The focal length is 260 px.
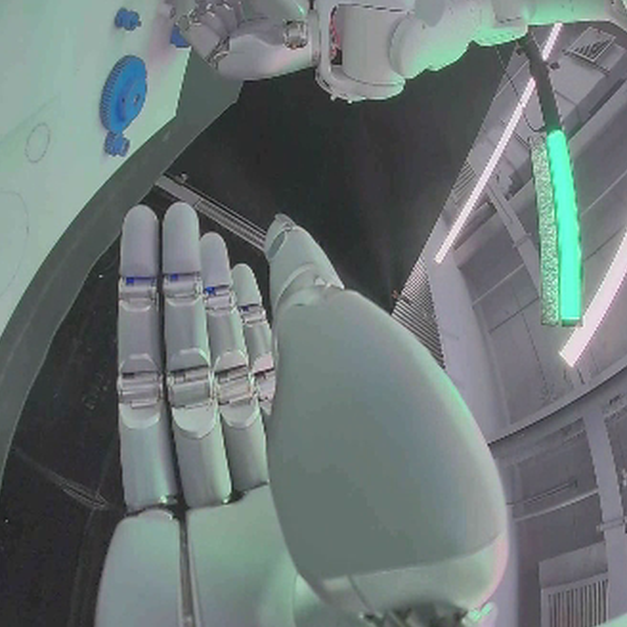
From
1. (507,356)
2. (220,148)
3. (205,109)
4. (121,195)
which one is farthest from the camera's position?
(507,356)

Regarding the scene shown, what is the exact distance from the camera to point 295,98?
94.2 cm

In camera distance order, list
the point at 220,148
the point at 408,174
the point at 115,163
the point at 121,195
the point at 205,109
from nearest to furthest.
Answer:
1. the point at 115,163
2. the point at 121,195
3. the point at 205,109
4. the point at 220,148
5. the point at 408,174

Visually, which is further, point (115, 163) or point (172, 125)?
point (172, 125)

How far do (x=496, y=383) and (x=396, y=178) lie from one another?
82.71 inches

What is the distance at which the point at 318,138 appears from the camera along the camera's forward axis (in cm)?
103.6

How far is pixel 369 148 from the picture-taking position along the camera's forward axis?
1094mm

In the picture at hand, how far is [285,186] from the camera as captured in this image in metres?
1.09

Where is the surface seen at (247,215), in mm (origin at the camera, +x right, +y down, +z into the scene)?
(-287, -345, 1078)

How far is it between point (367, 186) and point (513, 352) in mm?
2231

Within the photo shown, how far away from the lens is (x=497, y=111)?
2600 mm

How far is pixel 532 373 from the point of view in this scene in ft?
6.38

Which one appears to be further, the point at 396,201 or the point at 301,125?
the point at 396,201

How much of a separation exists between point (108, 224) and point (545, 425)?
2251 mm

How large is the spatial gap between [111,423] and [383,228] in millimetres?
1334

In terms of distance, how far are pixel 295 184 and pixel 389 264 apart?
632 millimetres

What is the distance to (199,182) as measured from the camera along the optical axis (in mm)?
962

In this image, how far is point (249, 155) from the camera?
3.269ft

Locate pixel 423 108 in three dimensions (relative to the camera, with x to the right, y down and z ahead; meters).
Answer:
(0.528, -0.808, 1.045)

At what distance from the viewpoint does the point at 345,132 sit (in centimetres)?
104.3

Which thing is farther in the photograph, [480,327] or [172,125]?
[480,327]

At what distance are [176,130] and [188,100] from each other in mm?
47

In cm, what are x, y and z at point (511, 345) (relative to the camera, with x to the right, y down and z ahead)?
(208.0, 25.1, 223.1)
